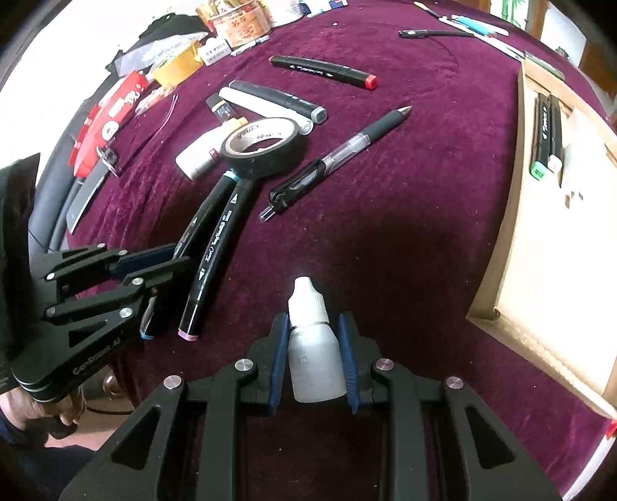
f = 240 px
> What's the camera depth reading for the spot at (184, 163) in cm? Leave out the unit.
16.6
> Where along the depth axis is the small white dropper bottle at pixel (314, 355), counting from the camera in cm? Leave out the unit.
10.4
